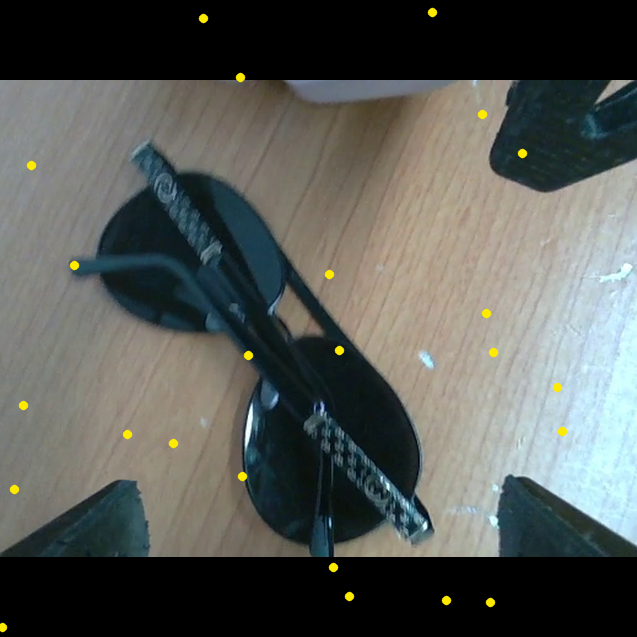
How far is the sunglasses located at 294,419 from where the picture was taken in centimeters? 14.7
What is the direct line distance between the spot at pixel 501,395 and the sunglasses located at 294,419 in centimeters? 6.6
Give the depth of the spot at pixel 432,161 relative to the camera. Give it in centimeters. 16.7
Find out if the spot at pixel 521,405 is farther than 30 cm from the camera no
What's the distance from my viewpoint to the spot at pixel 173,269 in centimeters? 15.3
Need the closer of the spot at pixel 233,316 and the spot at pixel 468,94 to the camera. spot at pixel 233,316
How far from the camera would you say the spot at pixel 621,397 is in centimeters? 15.1
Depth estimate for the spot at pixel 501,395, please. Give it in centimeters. 15.3
